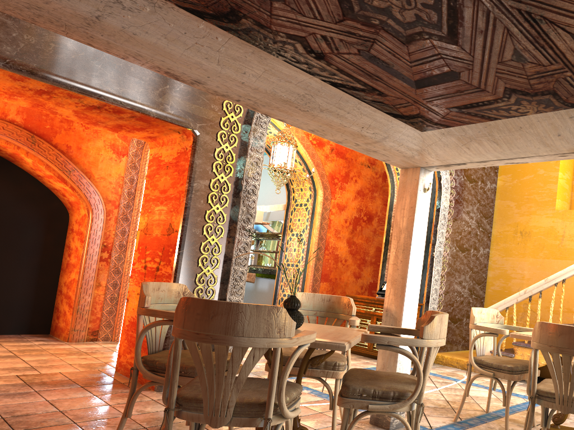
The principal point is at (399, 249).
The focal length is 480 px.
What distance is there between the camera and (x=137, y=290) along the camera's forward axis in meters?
5.44

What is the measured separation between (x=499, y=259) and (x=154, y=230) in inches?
256

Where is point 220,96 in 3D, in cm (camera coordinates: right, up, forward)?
(-123, 102, 319)

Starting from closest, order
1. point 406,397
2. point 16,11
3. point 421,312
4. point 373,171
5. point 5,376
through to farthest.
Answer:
point 16,11 → point 406,397 → point 5,376 → point 421,312 → point 373,171

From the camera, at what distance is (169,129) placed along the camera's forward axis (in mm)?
5049

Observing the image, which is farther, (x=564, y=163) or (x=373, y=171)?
(x=373, y=171)

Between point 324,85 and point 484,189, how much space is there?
22.6 ft

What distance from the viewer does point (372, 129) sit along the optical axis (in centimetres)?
366

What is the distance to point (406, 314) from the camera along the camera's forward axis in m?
4.48

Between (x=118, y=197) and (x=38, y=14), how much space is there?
572cm

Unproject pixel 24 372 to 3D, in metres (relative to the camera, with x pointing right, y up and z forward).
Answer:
(-3.99, -1.31, 5.07)

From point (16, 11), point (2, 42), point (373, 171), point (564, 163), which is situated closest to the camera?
point (16, 11)

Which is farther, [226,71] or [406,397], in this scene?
[406,397]

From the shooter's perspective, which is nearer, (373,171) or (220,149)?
(220,149)

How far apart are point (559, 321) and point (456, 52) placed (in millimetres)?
5627

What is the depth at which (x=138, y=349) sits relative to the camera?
3.22 m

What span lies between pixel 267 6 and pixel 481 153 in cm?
212

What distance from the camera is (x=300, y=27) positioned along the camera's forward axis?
7.79ft

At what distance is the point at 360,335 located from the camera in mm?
3511

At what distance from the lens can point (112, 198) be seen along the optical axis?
733 centimetres

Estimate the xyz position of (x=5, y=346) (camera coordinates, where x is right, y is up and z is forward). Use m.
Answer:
(-5.18, -1.28, 6.26)

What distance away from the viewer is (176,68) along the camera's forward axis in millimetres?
2789

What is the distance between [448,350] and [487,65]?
6945 mm
